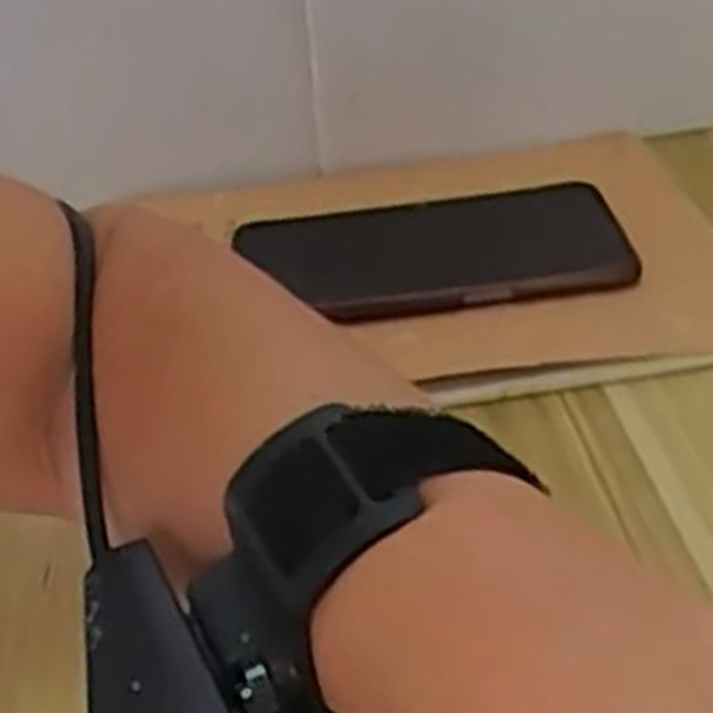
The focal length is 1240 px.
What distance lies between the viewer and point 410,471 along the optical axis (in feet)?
0.784

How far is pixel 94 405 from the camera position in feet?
1.004

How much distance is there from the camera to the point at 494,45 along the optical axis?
1.997 ft

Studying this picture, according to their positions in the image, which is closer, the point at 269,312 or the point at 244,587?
the point at 244,587

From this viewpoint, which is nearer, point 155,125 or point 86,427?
point 86,427

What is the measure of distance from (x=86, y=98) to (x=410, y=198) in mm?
250

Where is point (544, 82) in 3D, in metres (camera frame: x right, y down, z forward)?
(0.095, -0.138, 0.621)

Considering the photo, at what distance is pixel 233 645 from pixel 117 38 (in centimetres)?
49.3

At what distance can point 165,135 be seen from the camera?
69.4cm

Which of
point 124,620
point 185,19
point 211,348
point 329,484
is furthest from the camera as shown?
point 185,19

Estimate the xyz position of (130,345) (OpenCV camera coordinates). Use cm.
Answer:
(-5.5, -0.3, 30.4)

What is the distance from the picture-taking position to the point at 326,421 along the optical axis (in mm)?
248

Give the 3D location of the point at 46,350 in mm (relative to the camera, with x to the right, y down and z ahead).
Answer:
(-79, -2, 313)

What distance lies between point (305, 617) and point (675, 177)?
38.9cm

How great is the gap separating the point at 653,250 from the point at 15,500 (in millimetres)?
288

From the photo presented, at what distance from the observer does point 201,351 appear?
297 mm

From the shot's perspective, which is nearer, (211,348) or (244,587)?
(244,587)

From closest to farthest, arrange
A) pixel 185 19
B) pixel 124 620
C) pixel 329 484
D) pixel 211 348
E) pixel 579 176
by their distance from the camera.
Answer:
pixel 329 484 → pixel 124 620 → pixel 211 348 → pixel 579 176 → pixel 185 19

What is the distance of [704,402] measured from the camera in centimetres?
45.4

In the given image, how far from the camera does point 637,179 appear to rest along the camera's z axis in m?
0.557

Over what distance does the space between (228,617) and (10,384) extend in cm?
9.9

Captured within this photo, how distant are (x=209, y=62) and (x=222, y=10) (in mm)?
37

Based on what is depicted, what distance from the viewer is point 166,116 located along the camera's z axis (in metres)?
0.684
